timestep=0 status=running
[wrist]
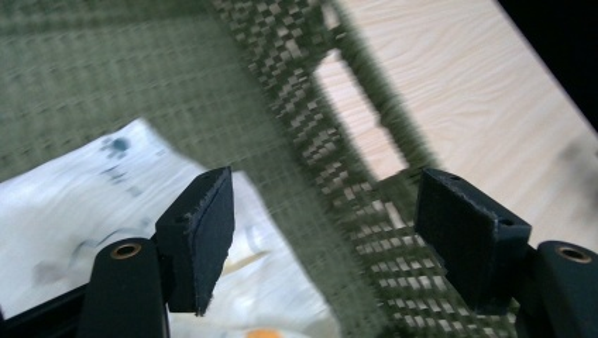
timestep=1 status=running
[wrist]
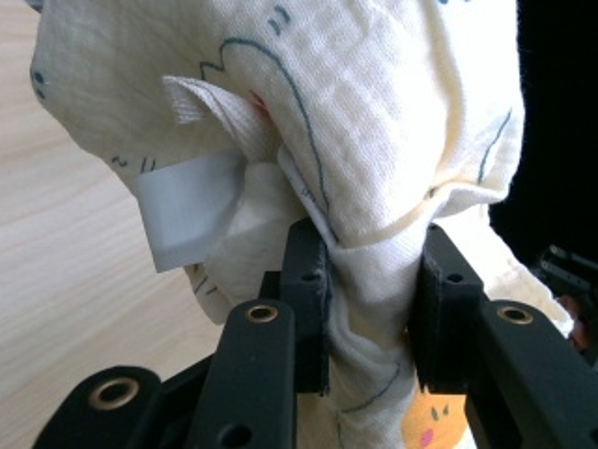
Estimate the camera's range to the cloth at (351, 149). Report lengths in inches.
3.2 inches
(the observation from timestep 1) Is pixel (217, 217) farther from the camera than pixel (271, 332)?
yes
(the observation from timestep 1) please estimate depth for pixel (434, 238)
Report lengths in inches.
3.6 inches
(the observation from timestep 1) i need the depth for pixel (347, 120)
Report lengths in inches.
3.2 inches
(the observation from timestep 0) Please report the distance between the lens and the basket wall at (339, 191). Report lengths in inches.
9.0 inches
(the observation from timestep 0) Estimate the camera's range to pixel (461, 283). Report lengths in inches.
3.1 inches
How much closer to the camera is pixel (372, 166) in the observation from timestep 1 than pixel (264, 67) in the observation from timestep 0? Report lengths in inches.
6.7 inches
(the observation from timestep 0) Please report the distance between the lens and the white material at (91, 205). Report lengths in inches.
7.3 inches
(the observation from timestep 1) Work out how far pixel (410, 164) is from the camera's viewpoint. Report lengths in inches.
3.3 inches
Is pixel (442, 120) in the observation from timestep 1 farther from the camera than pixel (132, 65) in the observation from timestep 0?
no
